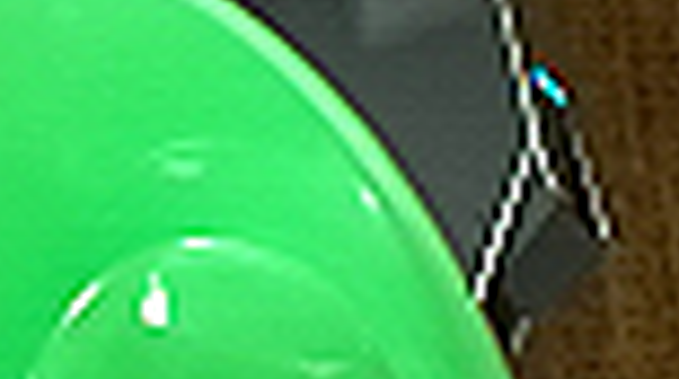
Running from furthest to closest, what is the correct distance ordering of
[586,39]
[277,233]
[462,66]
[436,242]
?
1. [586,39]
2. [462,66]
3. [277,233]
4. [436,242]

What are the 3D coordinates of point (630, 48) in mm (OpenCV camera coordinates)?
(270, -131, 737)

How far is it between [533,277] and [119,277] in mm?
376

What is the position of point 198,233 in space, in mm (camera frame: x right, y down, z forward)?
(-33, 10, 188)

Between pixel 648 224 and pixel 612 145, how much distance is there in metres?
0.081

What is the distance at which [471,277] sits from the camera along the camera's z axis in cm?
48.2

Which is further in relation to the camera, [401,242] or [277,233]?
[277,233]

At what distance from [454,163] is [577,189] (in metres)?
0.087

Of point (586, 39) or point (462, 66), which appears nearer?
point (462, 66)

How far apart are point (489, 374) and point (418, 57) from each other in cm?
40.2

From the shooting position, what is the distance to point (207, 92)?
6.58 inches

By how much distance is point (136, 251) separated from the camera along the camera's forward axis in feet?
0.633

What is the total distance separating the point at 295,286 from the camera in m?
0.178

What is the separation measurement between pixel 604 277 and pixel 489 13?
1.168 feet

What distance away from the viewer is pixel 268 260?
182 mm

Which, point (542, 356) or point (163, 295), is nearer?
point (163, 295)

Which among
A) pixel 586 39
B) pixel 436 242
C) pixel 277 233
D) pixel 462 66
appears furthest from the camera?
pixel 586 39

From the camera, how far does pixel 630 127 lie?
0.737 m

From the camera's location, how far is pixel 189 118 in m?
0.175

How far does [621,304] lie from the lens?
29.18 inches

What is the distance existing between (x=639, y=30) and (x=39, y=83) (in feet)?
2.177

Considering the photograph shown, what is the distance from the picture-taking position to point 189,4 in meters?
0.150

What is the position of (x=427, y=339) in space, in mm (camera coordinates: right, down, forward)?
(16, 27, 143)
